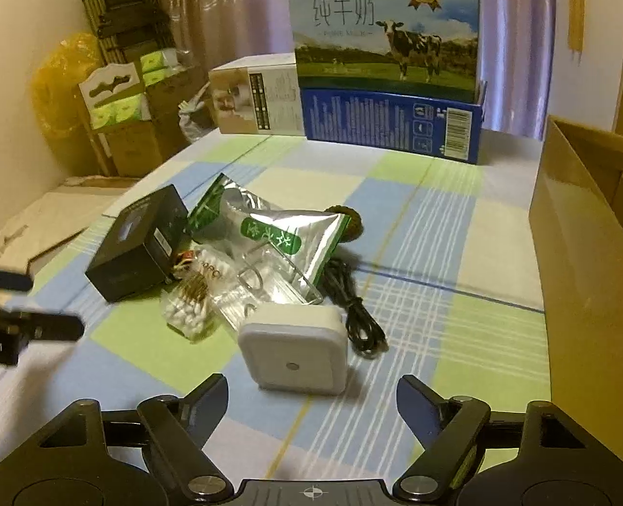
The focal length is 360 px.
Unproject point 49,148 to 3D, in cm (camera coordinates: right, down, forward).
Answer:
(-122.7, -53.4, 133.6)

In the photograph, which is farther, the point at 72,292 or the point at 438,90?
the point at 438,90

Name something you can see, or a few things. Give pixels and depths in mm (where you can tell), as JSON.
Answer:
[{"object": "black box", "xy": [138, 250], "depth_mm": 296}, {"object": "smaller box", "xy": [255, 100], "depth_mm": 591}, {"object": "checked cloth", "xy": [410, 230], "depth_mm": 368}, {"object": "black cable", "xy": [352, 308]}, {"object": "open cardboard box", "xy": [603, 260], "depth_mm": 156}, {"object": "milk carton case", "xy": [385, 66], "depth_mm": 459}]

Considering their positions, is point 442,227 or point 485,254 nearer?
point 485,254

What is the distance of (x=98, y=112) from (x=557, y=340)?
1.404 m

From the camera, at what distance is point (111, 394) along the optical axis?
0.237 m

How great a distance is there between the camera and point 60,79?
1.105 metres

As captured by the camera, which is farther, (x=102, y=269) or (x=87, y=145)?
(x=87, y=145)

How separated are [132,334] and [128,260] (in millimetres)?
67

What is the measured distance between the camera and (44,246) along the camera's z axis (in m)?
0.993

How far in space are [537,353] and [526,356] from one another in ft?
0.039

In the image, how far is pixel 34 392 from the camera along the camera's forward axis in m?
0.237

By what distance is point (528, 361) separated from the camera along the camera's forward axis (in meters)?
0.229

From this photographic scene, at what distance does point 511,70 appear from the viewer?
1.107 m

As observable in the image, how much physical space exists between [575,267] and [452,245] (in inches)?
5.81

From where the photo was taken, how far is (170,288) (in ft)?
1.083

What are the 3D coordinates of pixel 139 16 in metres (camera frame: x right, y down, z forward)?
(-0.900, -1.299, 1.474)

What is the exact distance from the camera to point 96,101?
1202 millimetres
